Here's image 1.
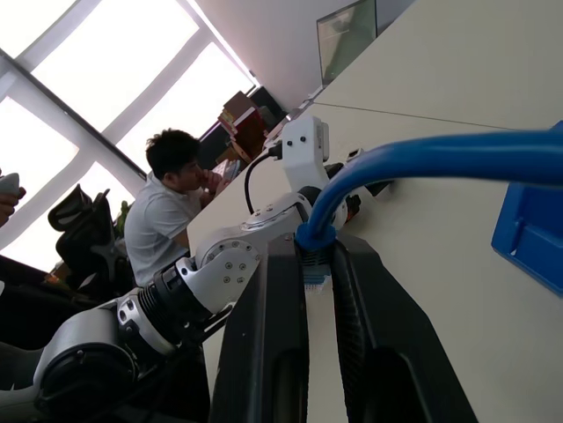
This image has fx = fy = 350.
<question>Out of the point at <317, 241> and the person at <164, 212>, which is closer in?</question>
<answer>The point at <317, 241></answer>
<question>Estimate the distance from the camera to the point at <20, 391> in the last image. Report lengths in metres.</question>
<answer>Approximately 0.250 m</answer>
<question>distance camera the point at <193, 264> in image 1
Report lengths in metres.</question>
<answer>Approximately 0.292 m</answer>
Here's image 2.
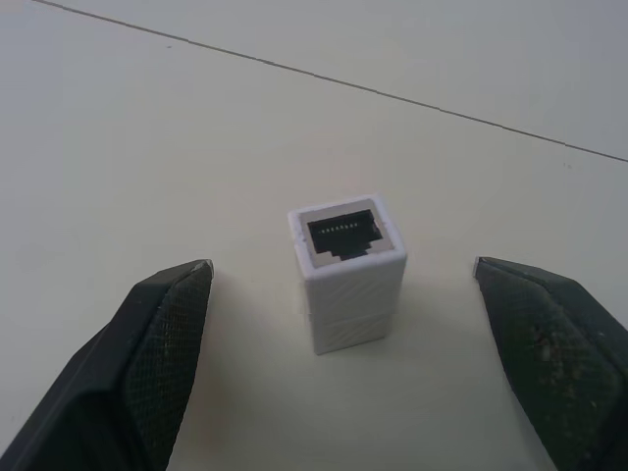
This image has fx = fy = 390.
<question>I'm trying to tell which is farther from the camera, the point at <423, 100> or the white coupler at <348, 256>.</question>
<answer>The point at <423, 100></answer>
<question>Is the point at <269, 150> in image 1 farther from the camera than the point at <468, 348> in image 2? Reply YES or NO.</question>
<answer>YES</answer>
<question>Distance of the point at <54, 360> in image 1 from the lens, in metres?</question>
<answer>Approximately 0.246 m</answer>
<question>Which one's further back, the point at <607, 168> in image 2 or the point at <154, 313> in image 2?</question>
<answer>The point at <607, 168> in image 2</answer>
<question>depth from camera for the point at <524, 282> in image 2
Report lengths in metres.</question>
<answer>Approximately 0.078 m</answer>
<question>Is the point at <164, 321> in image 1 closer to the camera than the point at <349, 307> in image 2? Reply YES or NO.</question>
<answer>NO</answer>
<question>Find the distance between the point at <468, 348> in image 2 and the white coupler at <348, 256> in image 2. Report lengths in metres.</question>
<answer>Approximately 0.042 m</answer>
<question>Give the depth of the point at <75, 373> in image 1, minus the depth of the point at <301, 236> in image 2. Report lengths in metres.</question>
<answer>0.168 m</answer>
